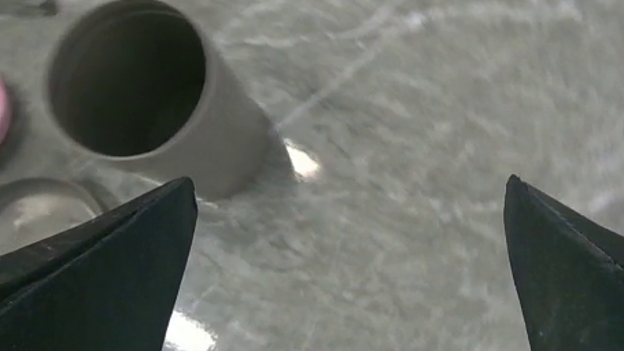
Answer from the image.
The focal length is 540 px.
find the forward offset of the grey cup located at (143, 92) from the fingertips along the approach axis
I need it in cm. 21.4 cm
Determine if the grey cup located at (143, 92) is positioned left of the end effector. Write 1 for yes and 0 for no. 1
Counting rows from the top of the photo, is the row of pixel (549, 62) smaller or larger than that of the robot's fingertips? smaller
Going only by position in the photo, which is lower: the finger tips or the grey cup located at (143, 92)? the finger tips
